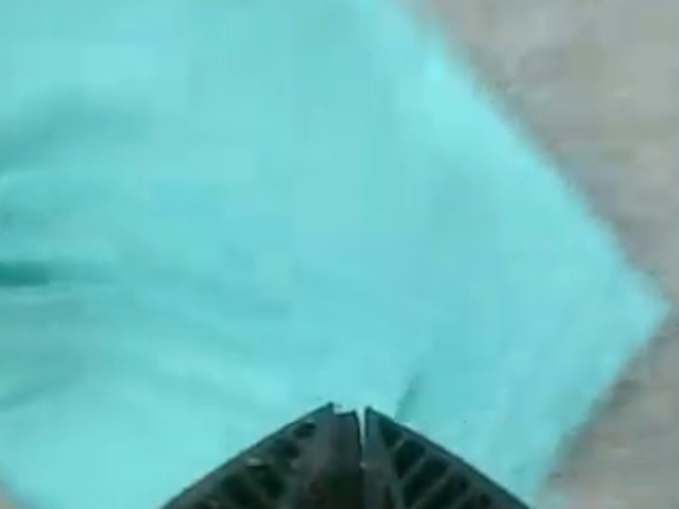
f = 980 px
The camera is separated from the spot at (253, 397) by 232 mm.
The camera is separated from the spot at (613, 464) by 239 mm.
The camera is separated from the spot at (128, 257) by 226 mm.
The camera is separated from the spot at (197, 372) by 230 mm.
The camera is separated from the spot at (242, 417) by 232 mm.
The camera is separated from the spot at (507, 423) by 236 mm.
